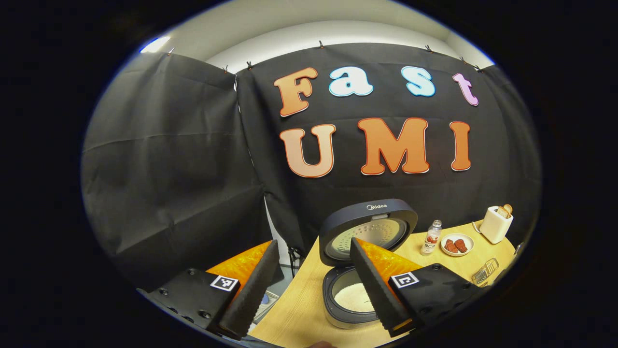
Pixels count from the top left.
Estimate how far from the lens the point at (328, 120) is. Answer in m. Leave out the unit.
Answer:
0.772
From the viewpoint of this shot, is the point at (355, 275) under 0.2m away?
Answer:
No
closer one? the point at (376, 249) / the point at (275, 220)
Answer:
point at (376, 249)
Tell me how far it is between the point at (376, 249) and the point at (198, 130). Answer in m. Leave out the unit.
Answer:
0.843
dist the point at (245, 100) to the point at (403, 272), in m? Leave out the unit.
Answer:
1.214
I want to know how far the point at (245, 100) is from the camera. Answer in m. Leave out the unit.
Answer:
0.924
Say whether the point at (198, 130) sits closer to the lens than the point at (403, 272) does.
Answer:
No
